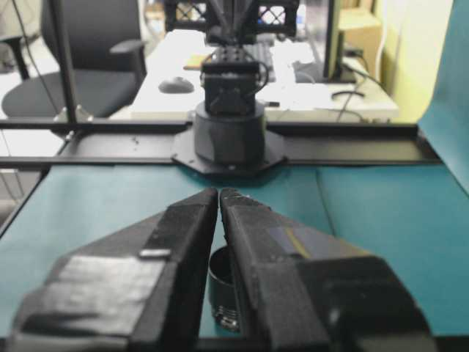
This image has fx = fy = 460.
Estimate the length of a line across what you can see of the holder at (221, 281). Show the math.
Actual size ~ 8.4 cm
Opposite edges: (215, 251), (227, 329)
Size in the image = sqrt((227 - 215)**2 + (329 - 251)**2) = 79 px
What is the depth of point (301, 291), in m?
0.06
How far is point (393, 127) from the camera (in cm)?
97.6
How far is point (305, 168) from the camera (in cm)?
83.7
